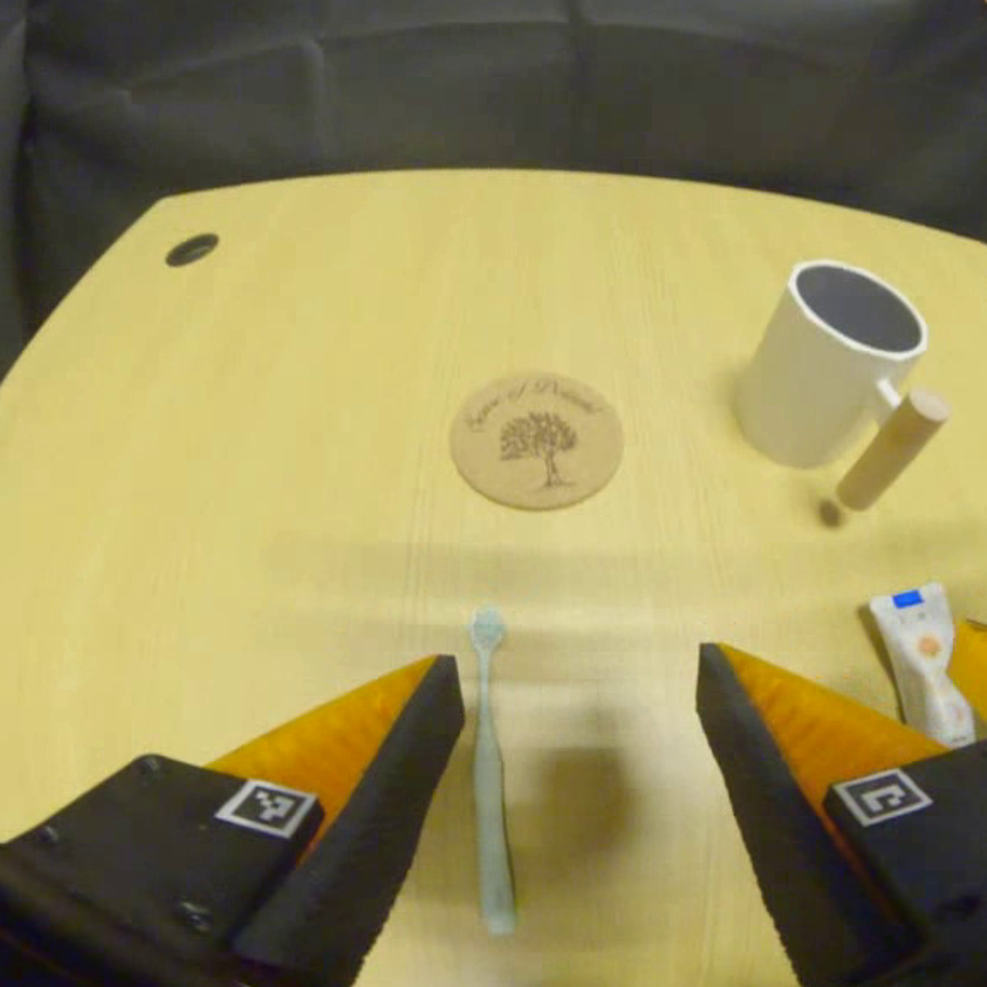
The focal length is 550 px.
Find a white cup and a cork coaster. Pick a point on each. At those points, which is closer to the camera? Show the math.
White cup: pixel (869, 313), depth ≈ 29.3 cm
Cork coaster: pixel (536, 438), depth ≈ 32.2 cm
Comparison: 29.3 < 32.2
Closer to the camera: white cup
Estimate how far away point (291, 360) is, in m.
0.36
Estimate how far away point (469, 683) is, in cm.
22.8
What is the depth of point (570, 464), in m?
0.31
